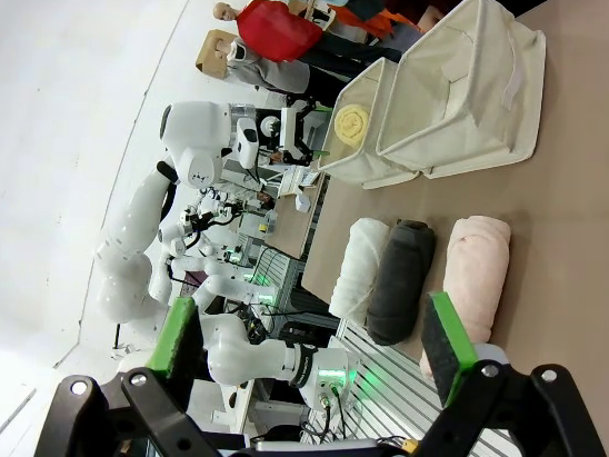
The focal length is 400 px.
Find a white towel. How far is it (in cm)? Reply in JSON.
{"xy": [352, 290], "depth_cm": 77.2}
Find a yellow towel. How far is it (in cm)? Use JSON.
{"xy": [352, 117], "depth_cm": 77.6}
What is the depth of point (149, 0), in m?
4.259
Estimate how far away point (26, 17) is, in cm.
371.3
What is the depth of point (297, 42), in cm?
301.1
